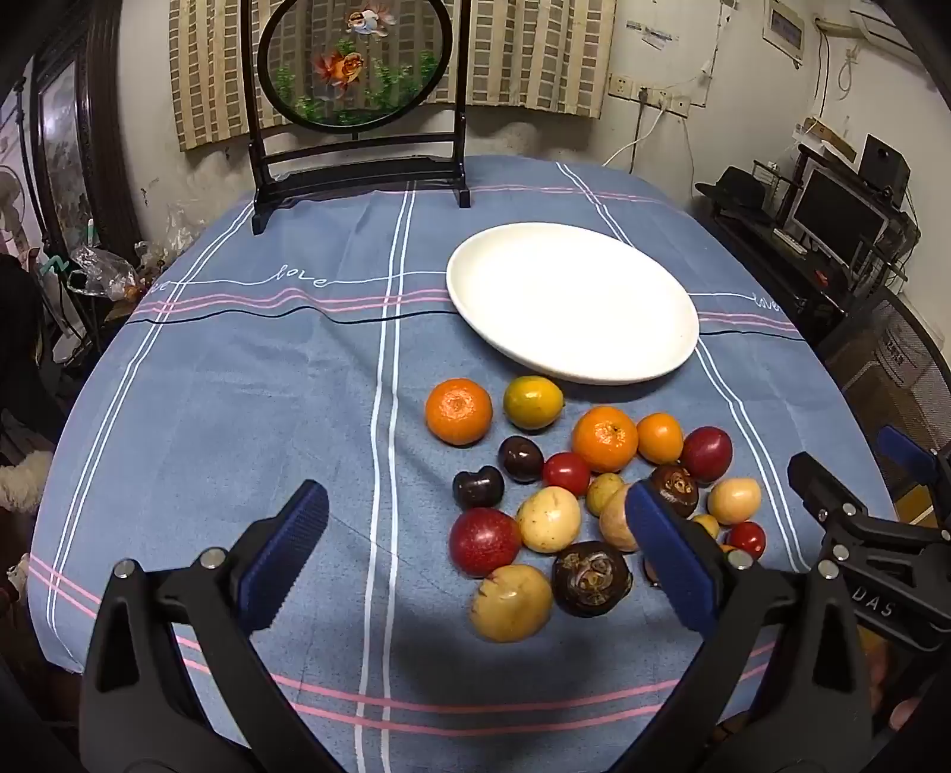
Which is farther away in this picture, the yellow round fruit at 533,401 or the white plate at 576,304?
the white plate

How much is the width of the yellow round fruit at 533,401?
4.2 cm

